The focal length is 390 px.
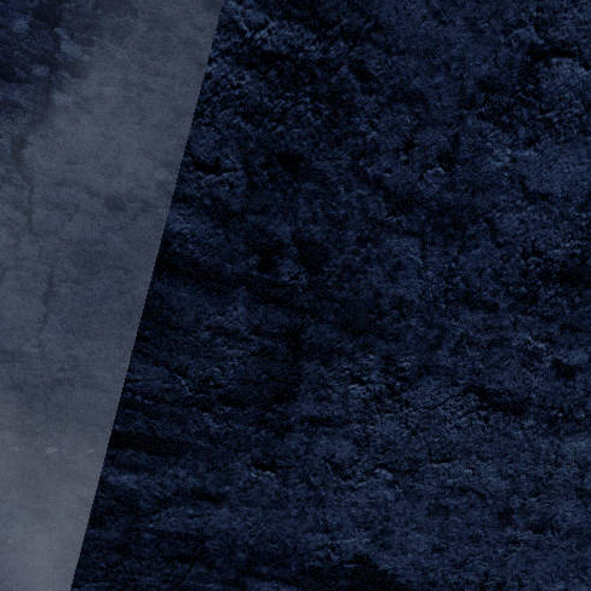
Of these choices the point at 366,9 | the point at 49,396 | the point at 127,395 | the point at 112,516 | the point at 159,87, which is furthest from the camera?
the point at 49,396

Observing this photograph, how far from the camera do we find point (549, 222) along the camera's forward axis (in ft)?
3.89

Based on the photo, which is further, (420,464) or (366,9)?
(420,464)

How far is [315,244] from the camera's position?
1.16 m

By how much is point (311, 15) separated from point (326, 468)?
1383 millimetres

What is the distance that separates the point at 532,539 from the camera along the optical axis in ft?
4.80

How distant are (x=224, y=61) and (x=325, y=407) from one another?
108 cm

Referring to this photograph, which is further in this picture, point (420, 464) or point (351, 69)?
point (420, 464)

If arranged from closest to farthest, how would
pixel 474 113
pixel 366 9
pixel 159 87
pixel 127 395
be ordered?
1. pixel 366 9
2. pixel 474 113
3. pixel 127 395
4. pixel 159 87

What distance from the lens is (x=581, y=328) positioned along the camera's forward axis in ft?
4.18

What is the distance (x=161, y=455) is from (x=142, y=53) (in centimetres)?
334

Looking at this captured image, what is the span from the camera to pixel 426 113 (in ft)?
3.59

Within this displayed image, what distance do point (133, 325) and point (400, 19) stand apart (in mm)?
3445

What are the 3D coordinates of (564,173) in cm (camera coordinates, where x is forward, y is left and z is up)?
(115, -81, 37)

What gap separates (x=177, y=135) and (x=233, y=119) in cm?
265

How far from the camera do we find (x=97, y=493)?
52.0 inches

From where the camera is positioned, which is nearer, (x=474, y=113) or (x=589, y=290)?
(x=474, y=113)

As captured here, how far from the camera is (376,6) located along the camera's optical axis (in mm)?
1026

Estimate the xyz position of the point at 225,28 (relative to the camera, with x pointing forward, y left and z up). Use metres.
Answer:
(1.02, 0.19, 0.71)

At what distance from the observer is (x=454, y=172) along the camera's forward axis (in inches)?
44.8

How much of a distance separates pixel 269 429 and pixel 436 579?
90 cm

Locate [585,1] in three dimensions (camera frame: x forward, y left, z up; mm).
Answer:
(1050, -801, 812)

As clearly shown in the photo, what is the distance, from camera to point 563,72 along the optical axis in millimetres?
1088
